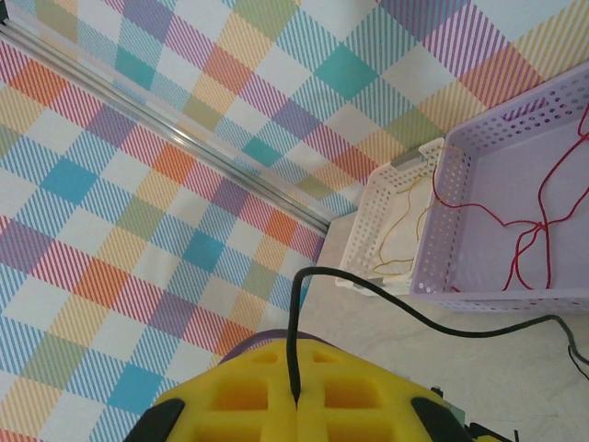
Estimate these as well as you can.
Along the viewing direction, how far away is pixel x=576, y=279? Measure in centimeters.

approximately 43.3 centimeters

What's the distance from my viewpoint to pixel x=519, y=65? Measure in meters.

approximately 0.529 meters

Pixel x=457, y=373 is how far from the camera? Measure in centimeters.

approximately 50.2 centimeters

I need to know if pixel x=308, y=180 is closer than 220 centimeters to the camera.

yes

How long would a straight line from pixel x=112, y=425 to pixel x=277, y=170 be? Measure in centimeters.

approximately 69.9 centimeters

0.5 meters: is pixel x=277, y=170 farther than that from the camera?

yes

